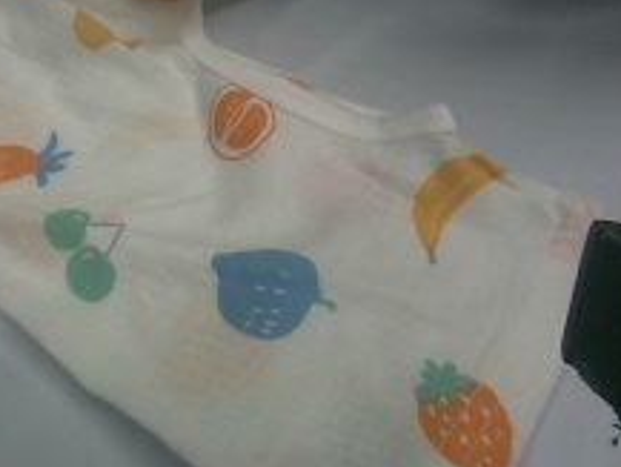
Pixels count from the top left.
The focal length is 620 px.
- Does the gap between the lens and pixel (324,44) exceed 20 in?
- no
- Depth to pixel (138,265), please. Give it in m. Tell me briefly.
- From where the picture was taken, pixel (138,265) is about 0.17 m away.
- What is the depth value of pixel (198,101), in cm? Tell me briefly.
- Seen from the camera, pixel (198,101) lies at a depth of 22 cm.
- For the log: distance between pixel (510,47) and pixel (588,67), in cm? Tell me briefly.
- The Euclidean distance from pixel (510,47) to pixel (588,67) measures 3 cm.
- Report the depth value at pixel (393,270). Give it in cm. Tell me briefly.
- From the lens, pixel (393,270) is about 19 cm away.
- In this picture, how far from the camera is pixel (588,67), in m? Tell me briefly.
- In camera coordinates, pixel (588,67) has a depth of 0.28 m.
